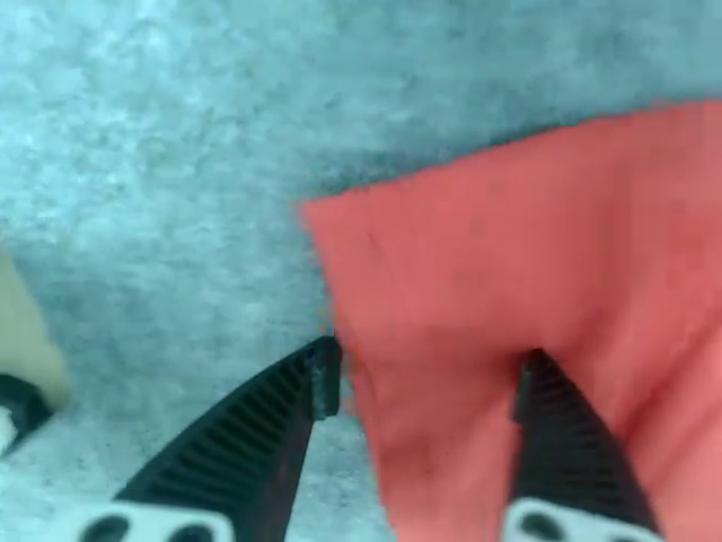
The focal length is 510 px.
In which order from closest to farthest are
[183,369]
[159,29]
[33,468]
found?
[159,29], [183,369], [33,468]

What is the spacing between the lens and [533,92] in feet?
0.294

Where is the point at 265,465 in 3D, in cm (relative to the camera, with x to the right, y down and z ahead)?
(-1.8, 3.3, 8.8)

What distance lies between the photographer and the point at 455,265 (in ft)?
0.360

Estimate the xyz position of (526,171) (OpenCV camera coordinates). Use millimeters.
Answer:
(30, -20, 99)

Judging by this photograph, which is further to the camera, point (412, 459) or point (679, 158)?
point (412, 459)

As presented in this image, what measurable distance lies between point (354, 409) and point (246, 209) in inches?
2.27

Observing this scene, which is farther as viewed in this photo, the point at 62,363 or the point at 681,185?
the point at 62,363

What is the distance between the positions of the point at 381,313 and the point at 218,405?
0.040 metres

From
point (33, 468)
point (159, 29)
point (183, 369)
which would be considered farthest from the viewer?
point (33, 468)

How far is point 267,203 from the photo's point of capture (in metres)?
0.102

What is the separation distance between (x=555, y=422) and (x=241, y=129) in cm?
8.1

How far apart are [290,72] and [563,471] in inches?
3.28

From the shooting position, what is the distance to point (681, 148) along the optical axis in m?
0.094

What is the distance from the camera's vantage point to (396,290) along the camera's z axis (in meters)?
0.113

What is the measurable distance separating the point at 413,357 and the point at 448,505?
0.051m

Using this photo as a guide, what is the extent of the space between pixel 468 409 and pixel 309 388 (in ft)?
0.141

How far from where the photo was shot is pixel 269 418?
9.7 cm

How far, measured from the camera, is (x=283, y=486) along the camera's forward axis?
9.6cm

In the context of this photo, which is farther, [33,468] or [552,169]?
[33,468]

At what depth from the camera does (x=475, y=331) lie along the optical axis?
4.65 inches

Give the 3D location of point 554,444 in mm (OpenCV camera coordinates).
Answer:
(33, 31, 92)

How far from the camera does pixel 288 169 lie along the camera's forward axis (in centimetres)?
9.8
